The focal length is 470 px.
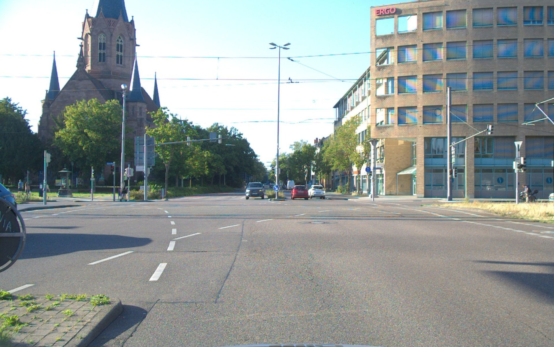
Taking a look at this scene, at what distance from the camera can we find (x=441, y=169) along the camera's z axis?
5929cm

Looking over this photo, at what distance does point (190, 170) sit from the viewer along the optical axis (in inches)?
3038

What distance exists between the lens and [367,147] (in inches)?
2614

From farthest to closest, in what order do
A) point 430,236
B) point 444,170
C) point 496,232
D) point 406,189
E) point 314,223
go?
point 406,189 > point 444,170 > point 314,223 > point 496,232 > point 430,236

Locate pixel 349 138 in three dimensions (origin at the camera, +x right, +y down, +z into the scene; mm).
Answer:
(9995, -4548, 68138)

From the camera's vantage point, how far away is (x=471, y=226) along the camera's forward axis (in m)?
15.1

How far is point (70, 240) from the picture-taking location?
11.6 meters

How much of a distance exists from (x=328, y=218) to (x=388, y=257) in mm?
9846

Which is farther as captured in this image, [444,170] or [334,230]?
[444,170]

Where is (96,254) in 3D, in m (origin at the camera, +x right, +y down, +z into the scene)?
(-3.84, 1.64, 9.64)

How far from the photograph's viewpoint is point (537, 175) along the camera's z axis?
53.5 meters

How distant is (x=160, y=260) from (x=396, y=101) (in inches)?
2004

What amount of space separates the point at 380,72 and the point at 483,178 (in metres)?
17.0

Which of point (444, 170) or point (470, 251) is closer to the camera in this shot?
point (470, 251)

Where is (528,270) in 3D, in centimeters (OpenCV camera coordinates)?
(412, 157, 776)

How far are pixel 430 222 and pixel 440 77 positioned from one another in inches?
1650

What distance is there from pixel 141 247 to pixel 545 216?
55.8 ft

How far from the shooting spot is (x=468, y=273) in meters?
7.51

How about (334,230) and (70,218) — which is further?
(70,218)

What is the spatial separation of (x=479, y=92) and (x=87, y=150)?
186ft

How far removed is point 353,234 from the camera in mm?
12509

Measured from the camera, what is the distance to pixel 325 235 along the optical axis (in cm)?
1228

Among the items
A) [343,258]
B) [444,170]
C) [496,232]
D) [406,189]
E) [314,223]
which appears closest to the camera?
[343,258]
